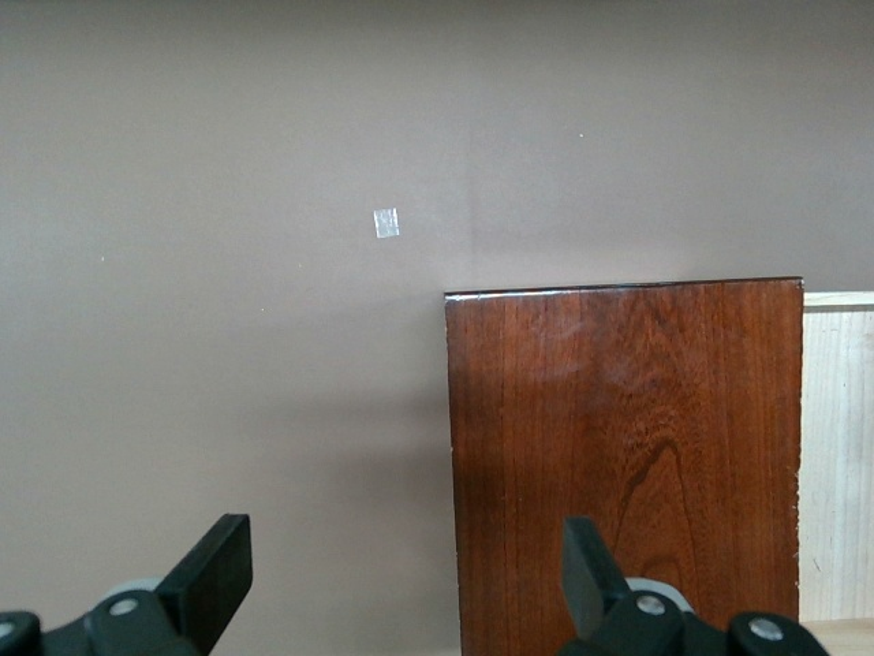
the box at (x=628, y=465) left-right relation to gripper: right
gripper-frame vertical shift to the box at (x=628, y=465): 5.3 centimeters down
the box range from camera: 38.5 centimeters
